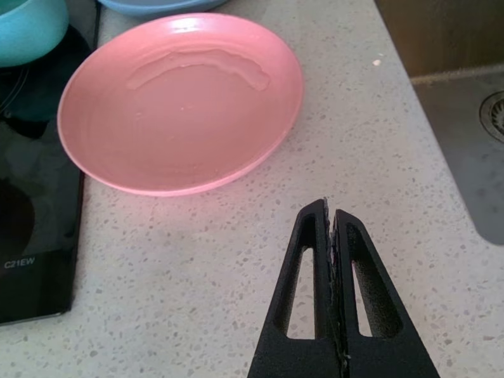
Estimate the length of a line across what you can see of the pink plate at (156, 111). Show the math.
Actual size: about 20.0 cm
Edges: (59, 138), (302, 72)
Apparent size = sqrt((302 - 59)^2 + (138 - 72)^2) = 252 px
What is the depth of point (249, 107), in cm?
35.7
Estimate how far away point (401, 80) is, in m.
0.361
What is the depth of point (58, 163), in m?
0.345
